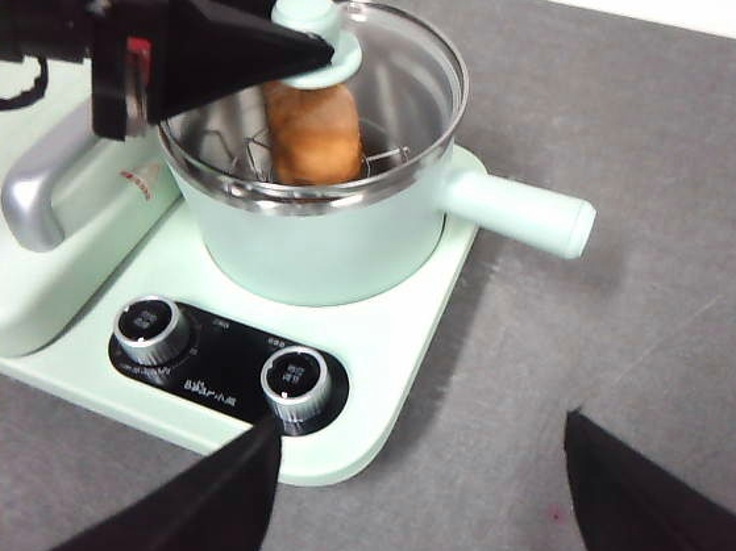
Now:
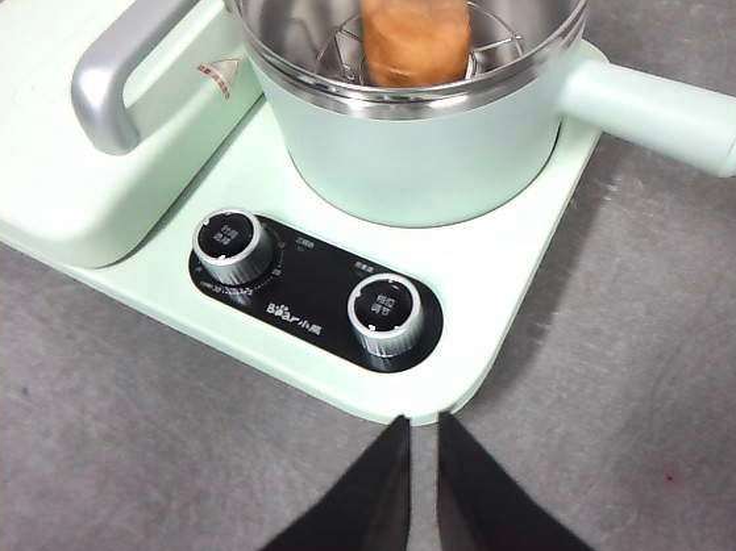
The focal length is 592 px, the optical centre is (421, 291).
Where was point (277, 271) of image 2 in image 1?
[193, 350]
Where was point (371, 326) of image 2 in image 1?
[284, 394]
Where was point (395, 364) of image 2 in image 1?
[305, 428]
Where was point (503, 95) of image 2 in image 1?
[391, 195]
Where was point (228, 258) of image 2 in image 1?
[147, 340]
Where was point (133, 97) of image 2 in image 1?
[60, 200]
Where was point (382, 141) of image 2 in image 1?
[288, 232]
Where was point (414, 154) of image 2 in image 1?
[316, 243]
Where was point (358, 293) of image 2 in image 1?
[270, 365]
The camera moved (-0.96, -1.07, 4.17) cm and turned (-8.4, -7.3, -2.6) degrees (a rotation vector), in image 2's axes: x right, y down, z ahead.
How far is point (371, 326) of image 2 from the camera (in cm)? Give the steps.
Same point in image 1: (284, 394)
Lens distortion: small
With the camera's turn undone = (284, 394) rotated by (8.4, 7.3, 2.6) degrees = (361, 300)
Parallax in y = 300 - 326 = -26 px
Pixels from centre = 300 - 291 = 9 px
Depth = (focal length * move down - pixels from centre * move ahead) / parallax = (592 * (-1.07) - 9 * 4.17) / (-26) = (-633.44 - 37.53) / (-26) = -670.97 / (-26) = 25.8 cm
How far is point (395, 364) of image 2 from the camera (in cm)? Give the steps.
Same point in image 1: (305, 428)
Lens distortion: small
With the camera's turn undone = (305, 428) rotated by (8.4, 7.3, 2.6) degrees = (380, 334)
Parallax in y = 334 - 364 = -30 px
Pixels from centre = 334 - 291 = 43 px
Depth = (focal length * move down - pixels from centre * move ahead) / parallax = (592 * (-1.07) - 43 * 4.17) / (-30) = (-633.44 - 179.31) / (-30) = -812.75 / (-30) = 27.1 cm
